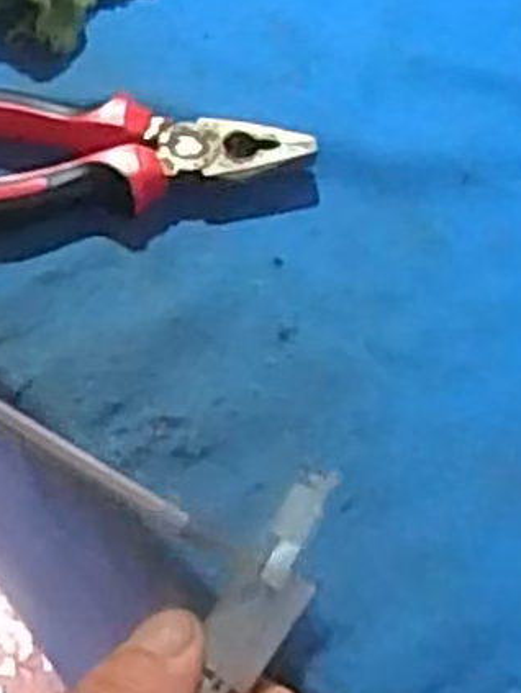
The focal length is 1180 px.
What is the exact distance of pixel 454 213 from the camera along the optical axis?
0.435 meters

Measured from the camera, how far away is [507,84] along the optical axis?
468mm

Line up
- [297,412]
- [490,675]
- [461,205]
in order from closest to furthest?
[490,675]
[297,412]
[461,205]

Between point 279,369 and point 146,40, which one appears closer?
point 279,369

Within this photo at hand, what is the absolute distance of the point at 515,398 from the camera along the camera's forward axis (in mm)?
395

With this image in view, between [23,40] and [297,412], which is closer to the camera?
[297,412]

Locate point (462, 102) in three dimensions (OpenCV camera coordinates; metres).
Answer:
(0.079, -0.096, 0.462)

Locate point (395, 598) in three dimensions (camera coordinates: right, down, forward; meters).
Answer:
(0.038, 0.072, 0.352)

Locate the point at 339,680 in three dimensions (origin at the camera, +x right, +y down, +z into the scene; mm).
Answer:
(21, 91, 338)

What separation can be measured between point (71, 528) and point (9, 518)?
46 millimetres

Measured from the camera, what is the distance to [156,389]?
1.236 ft

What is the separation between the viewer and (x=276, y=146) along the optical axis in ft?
1.377

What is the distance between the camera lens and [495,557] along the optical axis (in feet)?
1.189

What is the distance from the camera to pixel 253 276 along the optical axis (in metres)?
0.407

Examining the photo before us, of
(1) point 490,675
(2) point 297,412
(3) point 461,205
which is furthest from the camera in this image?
(3) point 461,205

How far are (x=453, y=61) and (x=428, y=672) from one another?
0.245 m

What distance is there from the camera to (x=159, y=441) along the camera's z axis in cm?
36.8

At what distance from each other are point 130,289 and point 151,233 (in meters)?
0.024

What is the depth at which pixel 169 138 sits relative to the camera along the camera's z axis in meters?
0.416

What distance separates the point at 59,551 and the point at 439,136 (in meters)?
0.208

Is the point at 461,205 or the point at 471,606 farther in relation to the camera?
the point at 461,205

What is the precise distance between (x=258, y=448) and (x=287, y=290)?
0.206ft

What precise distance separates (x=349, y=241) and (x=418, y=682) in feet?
0.507
